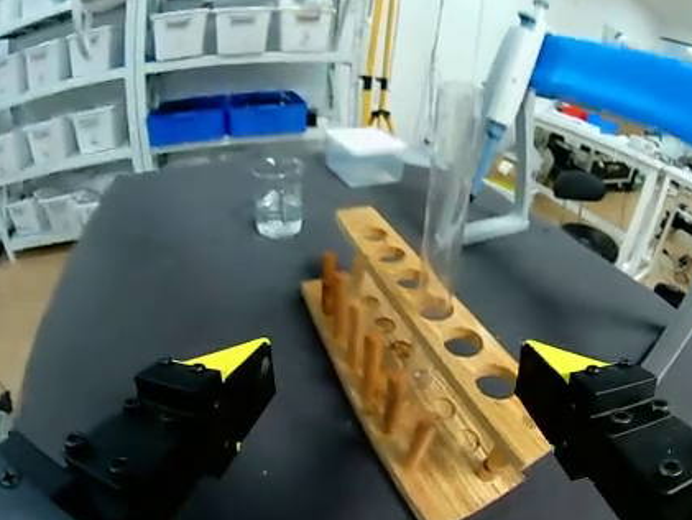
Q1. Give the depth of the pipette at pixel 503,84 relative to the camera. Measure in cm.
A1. Roughly 27.6 centimeters.

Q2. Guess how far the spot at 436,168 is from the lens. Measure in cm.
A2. Roughly 15.7 centimeters.

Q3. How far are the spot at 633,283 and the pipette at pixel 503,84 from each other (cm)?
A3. Roughly 30.7 centimeters.

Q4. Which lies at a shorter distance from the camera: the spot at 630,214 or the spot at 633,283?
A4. The spot at 633,283.

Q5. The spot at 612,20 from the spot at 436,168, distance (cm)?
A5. Roughly 478.0 centimeters.

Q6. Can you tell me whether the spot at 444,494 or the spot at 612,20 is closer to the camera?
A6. The spot at 444,494.

